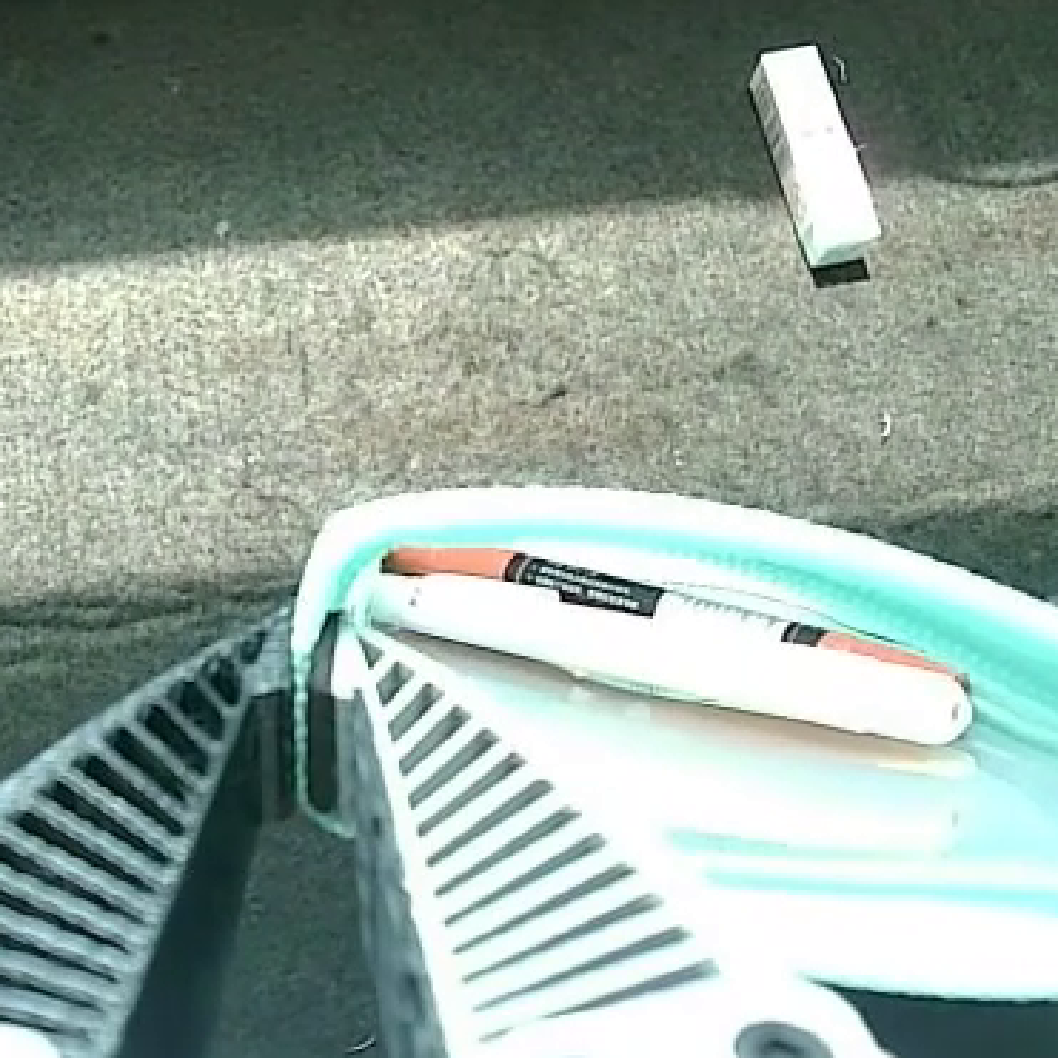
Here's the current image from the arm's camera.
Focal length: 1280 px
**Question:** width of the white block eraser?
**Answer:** About 2.0 cm.

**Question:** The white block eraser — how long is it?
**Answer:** About 5.5 cm.

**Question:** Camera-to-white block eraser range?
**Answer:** About 32.1 cm.

